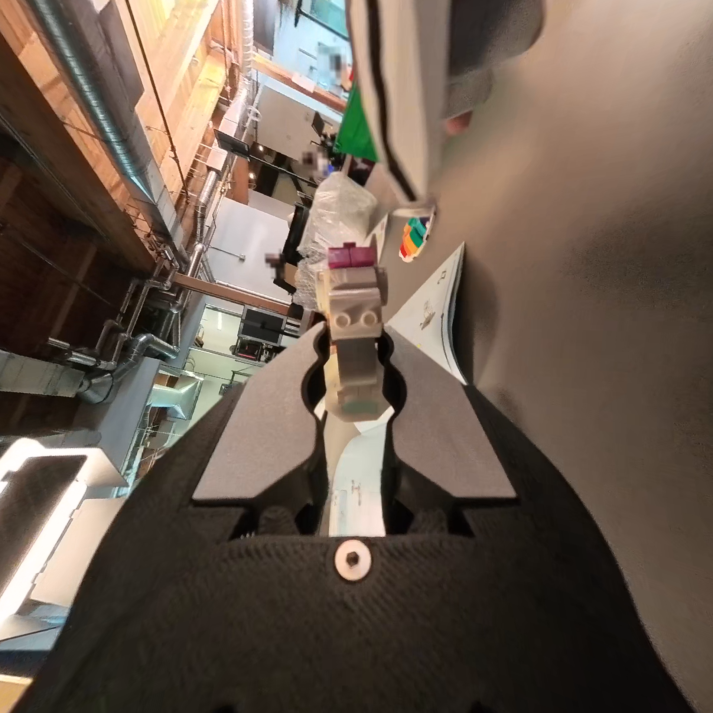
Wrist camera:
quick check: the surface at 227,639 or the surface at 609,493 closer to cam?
the surface at 227,639

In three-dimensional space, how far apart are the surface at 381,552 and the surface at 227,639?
around 25mm

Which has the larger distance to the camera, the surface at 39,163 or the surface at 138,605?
the surface at 39,163

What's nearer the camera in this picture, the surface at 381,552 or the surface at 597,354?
the surface at 381,552

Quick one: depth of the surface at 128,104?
around 2606mm

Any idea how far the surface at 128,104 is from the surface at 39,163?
around 898mm

